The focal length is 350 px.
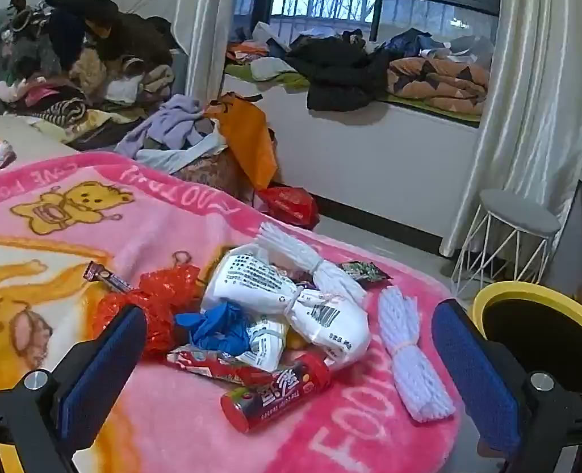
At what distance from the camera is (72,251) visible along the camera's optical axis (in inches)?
15.53

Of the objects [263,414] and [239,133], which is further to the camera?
[239,133]

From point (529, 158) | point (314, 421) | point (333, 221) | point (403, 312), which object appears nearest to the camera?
point (314, 421)

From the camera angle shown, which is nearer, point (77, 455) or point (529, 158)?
point (77, 455)

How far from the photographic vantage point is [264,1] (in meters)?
2.244

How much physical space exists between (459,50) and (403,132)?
19.56 inches

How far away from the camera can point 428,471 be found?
0.720 feet

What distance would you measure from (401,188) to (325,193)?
0.408 m

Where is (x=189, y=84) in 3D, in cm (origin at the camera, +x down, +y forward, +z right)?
(-82.2, 171.7, -55.3)

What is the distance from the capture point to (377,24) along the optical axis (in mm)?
1983

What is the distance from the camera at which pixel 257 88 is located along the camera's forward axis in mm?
1768

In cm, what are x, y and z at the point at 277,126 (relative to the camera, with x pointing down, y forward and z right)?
(-58.0, 179.1, -6.8)

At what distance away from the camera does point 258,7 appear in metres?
2.273

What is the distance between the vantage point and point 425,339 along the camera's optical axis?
14.38 inches

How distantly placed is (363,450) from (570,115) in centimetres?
146.6

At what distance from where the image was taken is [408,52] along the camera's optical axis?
143.3 centimetres

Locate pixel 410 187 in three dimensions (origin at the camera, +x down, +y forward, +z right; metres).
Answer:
(-0.228, 1.574, 0.563)

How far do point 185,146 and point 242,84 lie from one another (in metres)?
0.603

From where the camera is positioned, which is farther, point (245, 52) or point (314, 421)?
point (245, 52)

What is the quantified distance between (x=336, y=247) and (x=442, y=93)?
1.185 m

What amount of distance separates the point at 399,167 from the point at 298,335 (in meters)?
1.401

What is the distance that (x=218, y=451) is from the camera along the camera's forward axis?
0.214 meters

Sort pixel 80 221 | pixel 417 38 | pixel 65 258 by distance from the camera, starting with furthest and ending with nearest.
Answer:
pixel 417 38
pixel 80 221
pixel 65 258
